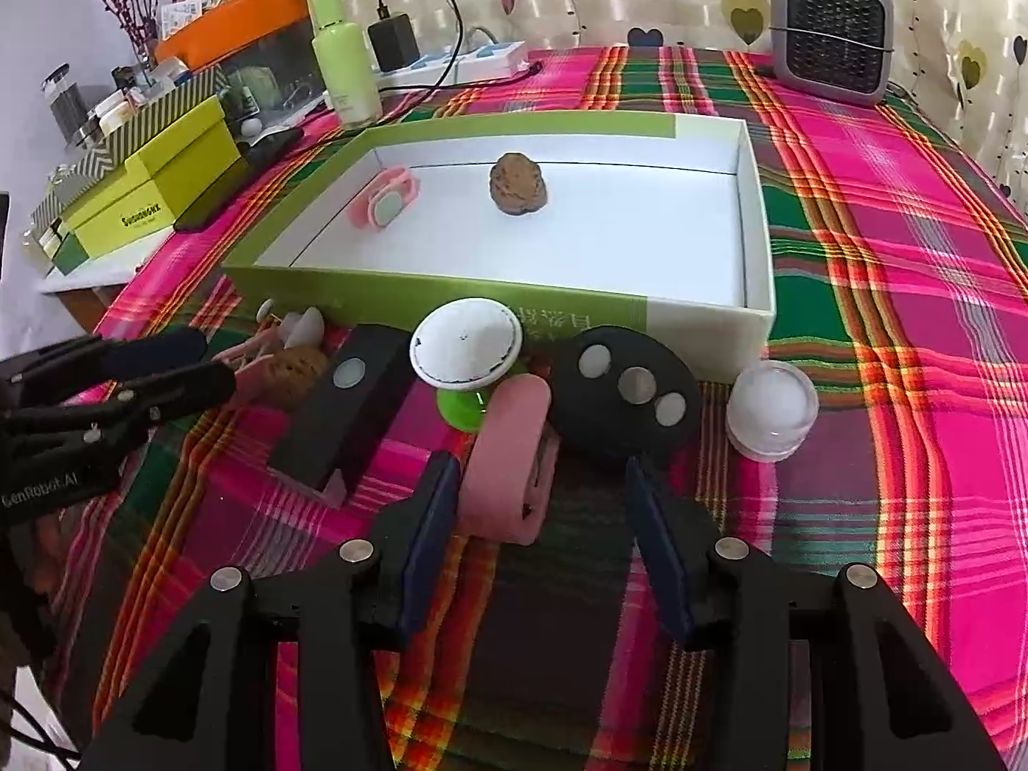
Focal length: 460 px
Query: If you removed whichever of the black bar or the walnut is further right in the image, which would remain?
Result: the black bar
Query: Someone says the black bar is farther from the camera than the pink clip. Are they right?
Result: no
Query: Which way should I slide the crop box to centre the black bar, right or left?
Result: left
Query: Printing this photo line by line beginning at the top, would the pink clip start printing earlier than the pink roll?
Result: yes
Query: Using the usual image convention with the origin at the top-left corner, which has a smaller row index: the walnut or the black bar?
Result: the walnut
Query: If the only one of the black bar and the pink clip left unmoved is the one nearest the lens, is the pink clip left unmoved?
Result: no
